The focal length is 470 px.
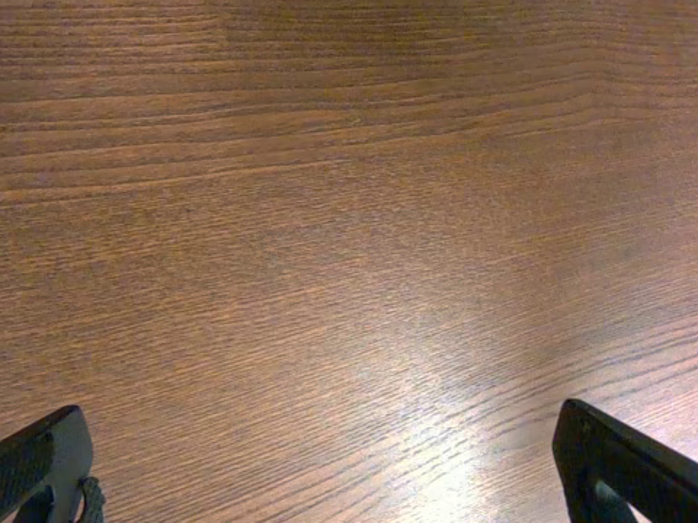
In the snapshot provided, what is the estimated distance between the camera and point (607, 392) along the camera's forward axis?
291 millimetres

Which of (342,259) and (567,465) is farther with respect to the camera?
(342,259)

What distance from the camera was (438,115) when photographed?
0.742 feet

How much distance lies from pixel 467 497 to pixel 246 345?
151 millimetres

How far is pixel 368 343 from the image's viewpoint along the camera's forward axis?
22.3 cm

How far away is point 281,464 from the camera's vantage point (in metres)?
0.211

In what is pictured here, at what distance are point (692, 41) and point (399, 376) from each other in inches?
10.62

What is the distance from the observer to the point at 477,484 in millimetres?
257

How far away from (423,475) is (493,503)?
0.172 ft

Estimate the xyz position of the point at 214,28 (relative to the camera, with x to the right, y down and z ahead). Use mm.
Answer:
(-53, -92, 182)

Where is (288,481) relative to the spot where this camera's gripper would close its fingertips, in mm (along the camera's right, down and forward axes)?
(-22, 66, 118)

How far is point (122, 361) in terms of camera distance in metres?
0.180

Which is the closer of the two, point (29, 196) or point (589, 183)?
point (29, 196)

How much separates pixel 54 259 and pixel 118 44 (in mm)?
83

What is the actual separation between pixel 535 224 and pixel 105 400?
22.2 centimetres

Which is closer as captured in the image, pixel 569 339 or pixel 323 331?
pixel 323 331

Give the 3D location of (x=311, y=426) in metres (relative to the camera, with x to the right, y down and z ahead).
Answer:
(-0.017, 0.075, 0.215)

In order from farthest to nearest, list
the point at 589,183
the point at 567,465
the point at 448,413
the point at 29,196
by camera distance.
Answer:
the point at 589,183
the point at 448,413
the point at 29,196
the point at 567,465

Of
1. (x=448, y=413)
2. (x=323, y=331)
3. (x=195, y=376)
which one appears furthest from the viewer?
(x=448, y=413)

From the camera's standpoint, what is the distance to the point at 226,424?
199 millimetres

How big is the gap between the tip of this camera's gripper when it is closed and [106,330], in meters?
0.120

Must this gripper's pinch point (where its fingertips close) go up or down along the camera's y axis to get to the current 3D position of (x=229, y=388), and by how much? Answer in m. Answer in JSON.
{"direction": "down", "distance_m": 0.020}

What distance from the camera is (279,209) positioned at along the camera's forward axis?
200 millimetres

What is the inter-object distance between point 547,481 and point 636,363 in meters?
0.092

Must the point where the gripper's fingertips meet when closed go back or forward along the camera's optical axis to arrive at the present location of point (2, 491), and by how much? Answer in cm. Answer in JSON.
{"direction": "back", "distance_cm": 2.8}

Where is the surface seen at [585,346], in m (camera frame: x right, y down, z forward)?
(0.137, 0.049, 0.280)

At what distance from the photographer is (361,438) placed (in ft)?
0.741
